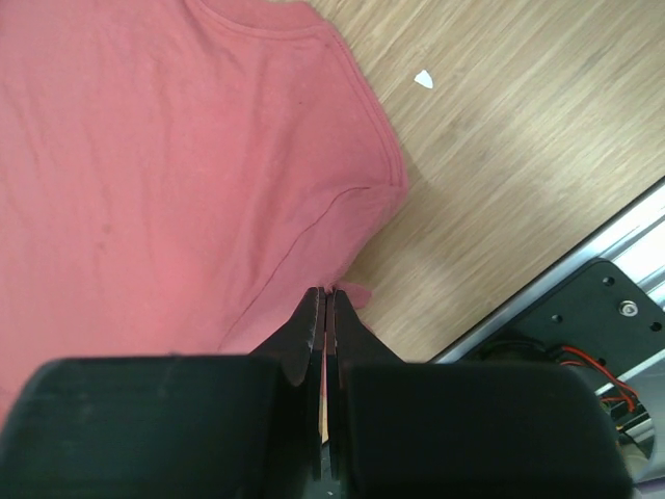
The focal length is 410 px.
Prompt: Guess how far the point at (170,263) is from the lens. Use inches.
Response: Approximately 15.1 in

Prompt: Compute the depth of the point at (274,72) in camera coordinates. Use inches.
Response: Approximately 12.3 in

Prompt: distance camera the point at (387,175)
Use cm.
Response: Approximately 30.1 cm

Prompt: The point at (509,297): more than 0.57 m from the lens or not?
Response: No

